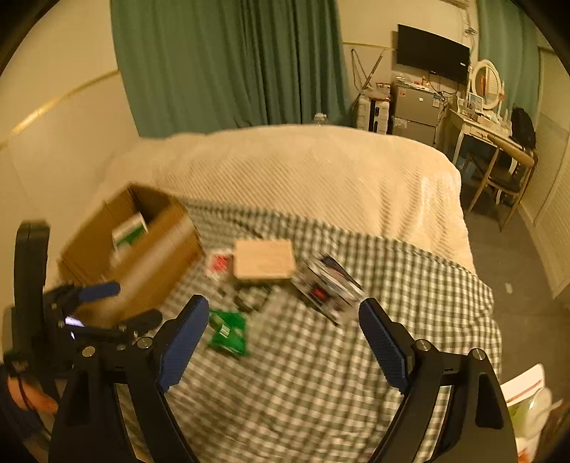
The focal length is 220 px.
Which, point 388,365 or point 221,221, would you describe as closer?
point 388,365

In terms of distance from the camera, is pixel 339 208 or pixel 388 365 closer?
pixel 388 365

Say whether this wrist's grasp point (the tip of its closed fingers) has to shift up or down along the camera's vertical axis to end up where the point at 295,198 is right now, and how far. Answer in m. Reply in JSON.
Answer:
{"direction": "up", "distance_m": 0.131}

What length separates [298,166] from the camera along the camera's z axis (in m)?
0.522

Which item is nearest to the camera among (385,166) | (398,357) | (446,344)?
(398,357)

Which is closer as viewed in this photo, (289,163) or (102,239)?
(102,239)

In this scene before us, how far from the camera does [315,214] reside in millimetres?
461

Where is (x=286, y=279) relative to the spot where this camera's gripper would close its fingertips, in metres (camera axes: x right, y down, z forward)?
(0.007, 0.031, 0.235)

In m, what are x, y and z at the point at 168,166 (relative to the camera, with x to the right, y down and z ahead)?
(-0.386, -0.249, 0.644)

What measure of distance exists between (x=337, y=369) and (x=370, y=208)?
334mm

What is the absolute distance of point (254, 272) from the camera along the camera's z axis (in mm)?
364

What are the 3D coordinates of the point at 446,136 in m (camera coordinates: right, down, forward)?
(1.490, -0.940, 1.406)

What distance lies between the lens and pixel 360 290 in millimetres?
317

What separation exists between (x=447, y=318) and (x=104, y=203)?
0.720 metres

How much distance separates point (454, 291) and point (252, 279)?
0.370 metres

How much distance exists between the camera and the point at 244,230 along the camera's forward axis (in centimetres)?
47.2

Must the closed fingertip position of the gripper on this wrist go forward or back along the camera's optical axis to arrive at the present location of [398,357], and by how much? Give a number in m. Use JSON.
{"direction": "back", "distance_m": 0.061}

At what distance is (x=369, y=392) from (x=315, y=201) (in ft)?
1.277

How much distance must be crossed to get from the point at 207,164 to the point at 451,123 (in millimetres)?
1973

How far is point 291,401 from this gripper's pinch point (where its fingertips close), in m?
0.202

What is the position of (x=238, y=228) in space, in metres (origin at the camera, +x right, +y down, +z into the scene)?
(-0.097, -0.025, 0.480)

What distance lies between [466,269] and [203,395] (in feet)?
1.701

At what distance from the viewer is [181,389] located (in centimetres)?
26.6

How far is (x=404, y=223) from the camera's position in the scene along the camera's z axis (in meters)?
0.409

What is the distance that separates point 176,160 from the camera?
2.127 feet

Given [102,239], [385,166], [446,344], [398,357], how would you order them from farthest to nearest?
1. [385,166]
2. [102,239]
3. [446,344]
4. [398,357]

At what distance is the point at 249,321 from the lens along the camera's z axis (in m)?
0.338
